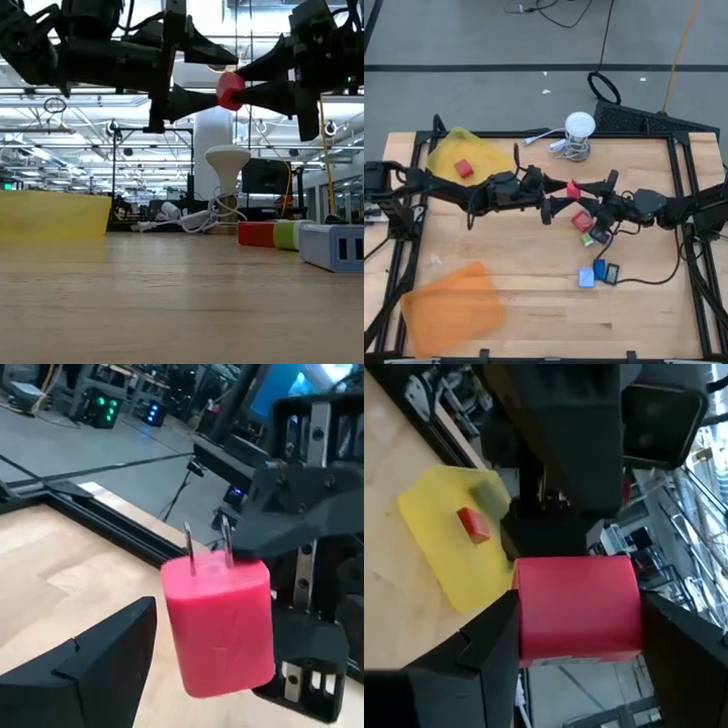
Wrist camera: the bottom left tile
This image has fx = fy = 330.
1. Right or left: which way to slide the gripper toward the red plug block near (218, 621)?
Left.
